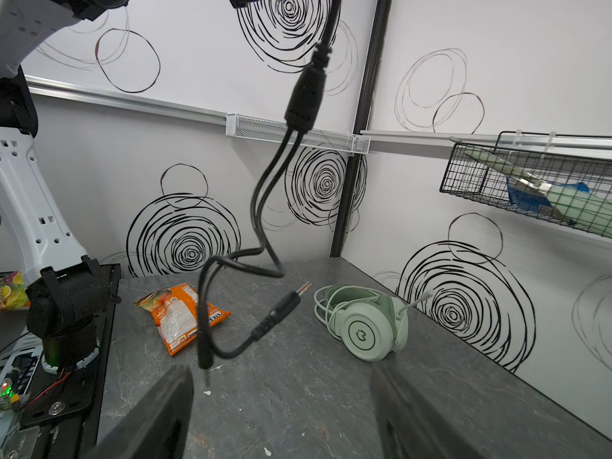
Q1. Say the depth of pixel 178,38. (Unit: centimeters) Tell me briefly.
A1. About 57.1 cm from the camera.

Q2. Distance from pixel 440,70 to pixel 295,185? (Unit: centimeters) Tell me briefly.
A2. It's about 49.0 cm.

Q3. Tell me how far into the scene pixel 440,70 sits, measured from the camera. (Unit: centimeters) Tell me briefly.
A3. The depth is 71.2 cm.

